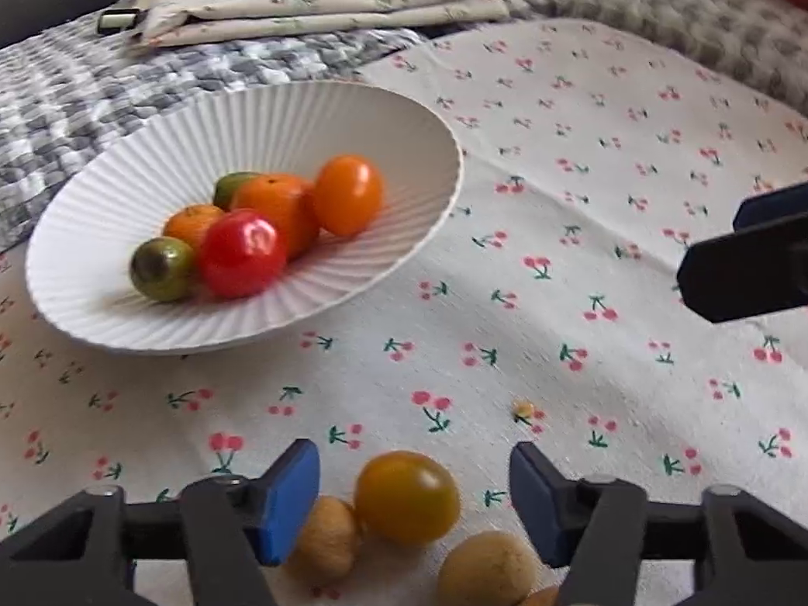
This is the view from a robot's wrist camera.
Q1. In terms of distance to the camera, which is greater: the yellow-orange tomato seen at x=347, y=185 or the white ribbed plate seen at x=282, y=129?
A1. My answer is the white ribbed plate.

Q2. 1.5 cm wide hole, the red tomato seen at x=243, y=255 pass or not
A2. No

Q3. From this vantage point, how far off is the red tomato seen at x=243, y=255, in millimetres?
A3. Depth: 215 mm.

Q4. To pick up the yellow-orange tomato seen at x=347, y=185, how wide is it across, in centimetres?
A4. My estimate is 3.0 cm.

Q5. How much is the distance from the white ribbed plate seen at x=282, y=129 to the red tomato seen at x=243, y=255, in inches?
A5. Looks like 5.2 in.

